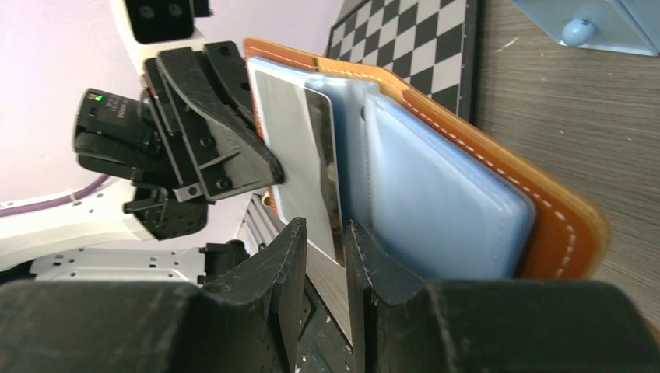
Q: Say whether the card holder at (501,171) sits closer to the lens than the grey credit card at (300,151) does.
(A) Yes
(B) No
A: A
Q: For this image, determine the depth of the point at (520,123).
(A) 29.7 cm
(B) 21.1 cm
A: A
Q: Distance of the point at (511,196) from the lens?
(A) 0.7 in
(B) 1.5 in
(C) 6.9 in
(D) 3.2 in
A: D
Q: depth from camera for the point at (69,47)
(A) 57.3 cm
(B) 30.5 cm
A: A
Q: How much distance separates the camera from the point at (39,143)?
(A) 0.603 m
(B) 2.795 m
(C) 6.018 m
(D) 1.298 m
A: A
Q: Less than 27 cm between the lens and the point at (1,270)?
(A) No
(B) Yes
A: A
